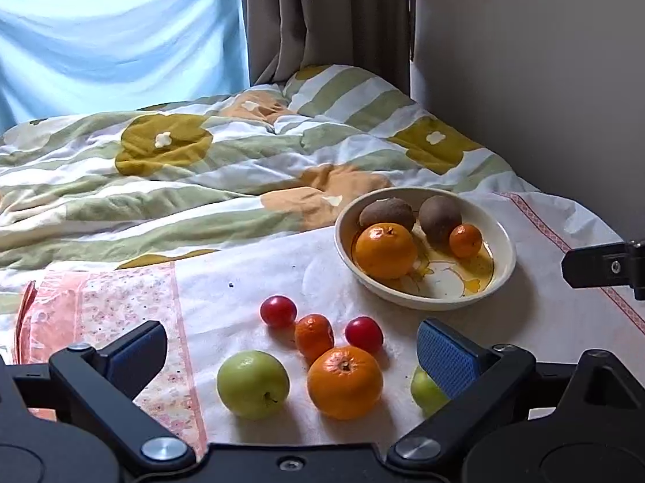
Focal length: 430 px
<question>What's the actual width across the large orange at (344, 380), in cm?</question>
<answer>5.7 cm</answer>
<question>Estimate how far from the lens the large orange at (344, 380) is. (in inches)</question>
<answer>11.8 in</answer>
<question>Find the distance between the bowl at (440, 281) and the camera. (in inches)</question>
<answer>16.9 in</answer>
